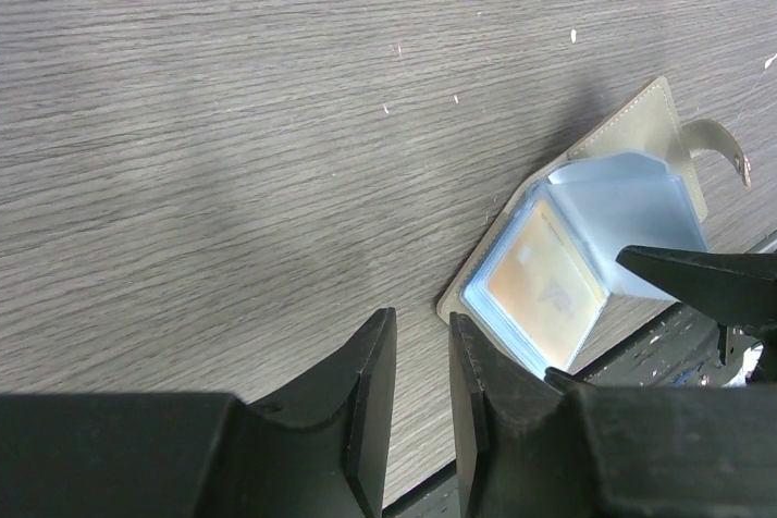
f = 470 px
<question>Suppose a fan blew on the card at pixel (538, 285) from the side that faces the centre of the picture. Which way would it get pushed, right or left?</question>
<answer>right</answer>
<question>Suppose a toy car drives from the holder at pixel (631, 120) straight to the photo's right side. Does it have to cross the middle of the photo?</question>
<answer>no</answer>
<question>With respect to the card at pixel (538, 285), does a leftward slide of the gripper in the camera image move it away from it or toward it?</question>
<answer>away from it</answer>
